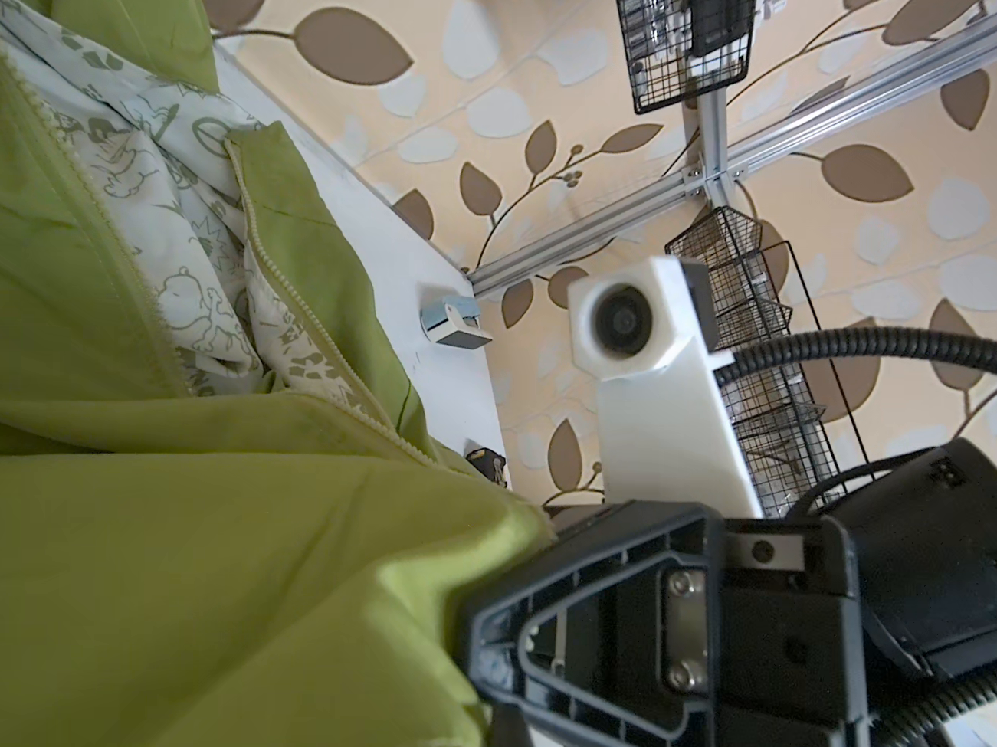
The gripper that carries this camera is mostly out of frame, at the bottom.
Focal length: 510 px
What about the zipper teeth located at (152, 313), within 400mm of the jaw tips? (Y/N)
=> Y
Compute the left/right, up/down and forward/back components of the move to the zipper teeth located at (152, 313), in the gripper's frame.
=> left: 158mm; up: 29mm; forward: 186mm
